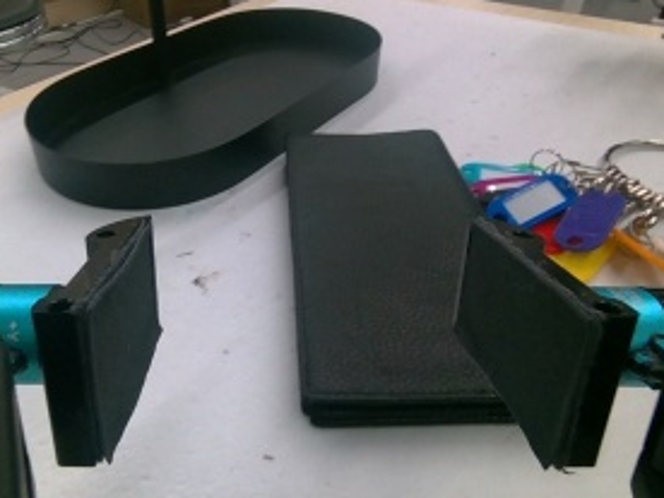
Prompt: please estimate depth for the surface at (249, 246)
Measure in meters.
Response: about 0.26 m

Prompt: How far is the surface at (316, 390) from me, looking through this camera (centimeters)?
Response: about 18 cm

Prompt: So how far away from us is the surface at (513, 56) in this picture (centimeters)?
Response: about 48 cm

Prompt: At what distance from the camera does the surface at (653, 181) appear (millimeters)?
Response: about 329 mm

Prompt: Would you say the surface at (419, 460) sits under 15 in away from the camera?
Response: yes

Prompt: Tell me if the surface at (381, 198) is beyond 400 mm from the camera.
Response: no

